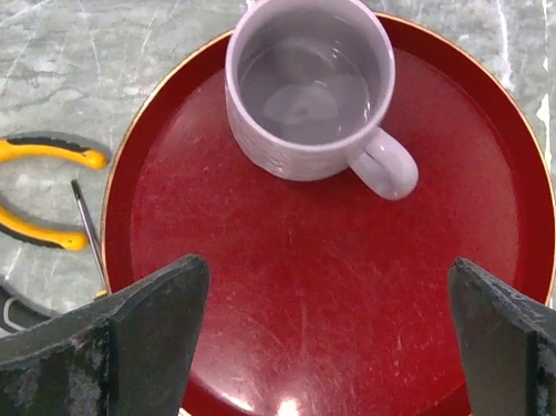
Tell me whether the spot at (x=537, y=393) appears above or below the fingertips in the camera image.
below
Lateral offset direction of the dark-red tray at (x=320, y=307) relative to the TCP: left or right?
left
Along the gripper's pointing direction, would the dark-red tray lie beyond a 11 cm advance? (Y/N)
N
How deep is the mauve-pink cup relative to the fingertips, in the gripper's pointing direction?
~20.0 cm
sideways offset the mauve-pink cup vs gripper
1.9 cm to the left
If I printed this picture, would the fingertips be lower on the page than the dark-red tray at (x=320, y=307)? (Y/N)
N
